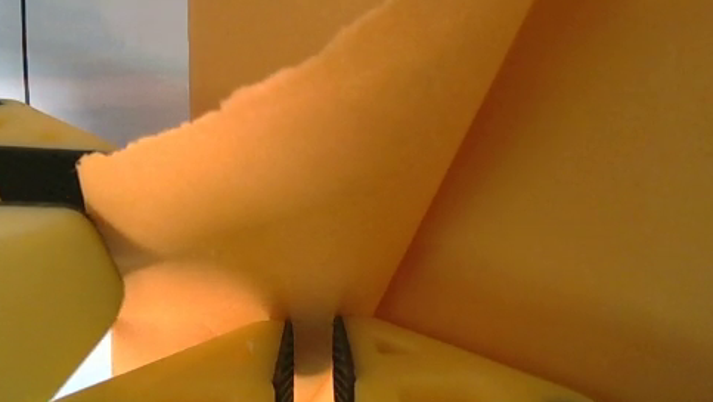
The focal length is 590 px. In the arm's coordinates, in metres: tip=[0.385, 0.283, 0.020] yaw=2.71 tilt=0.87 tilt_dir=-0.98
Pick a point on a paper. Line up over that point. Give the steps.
Paper: pixel (450, 68)
Going straight down, the gripper lands at: (314, 348)
Error right in the image: about 0.026 m
Error up in the image: about 0.043 m
Image right, in the arm's axes = (cos(yaw), sin(yaw)) = (cos(2.71), sin(2.71)) = (-0.908, 0.418)
Image up, in the arm's axes = (-sin(yaw), cos(yaw)) = (-0.418, -0.908)
Move = error right * image right + error up * image up = 0.026 * (-0.908, 0.418) + 0.043 * (-0.418, -0.908) = (-0.042, -0.028) m
New position = tip + move = (0.385, 0.283) + (-0.042, -0.028) = (0.343, 0.255) m
Distance to move = sqrt((-0.042)^2 + (-0.028)^2) = 0.050 m
Lined up already (within 0.02 m)? 0.050 >= 0.02, so no
